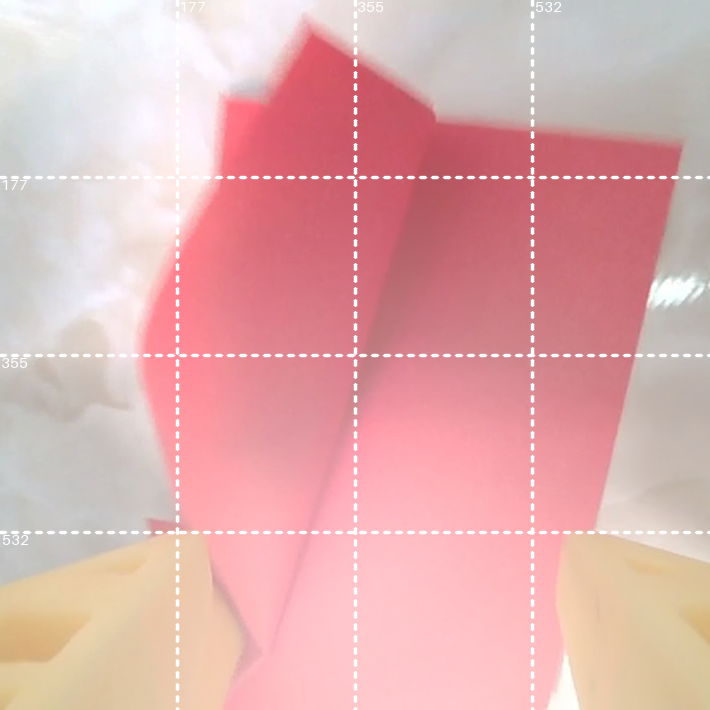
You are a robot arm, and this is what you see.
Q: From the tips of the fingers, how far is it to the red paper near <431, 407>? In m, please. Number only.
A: 0.034
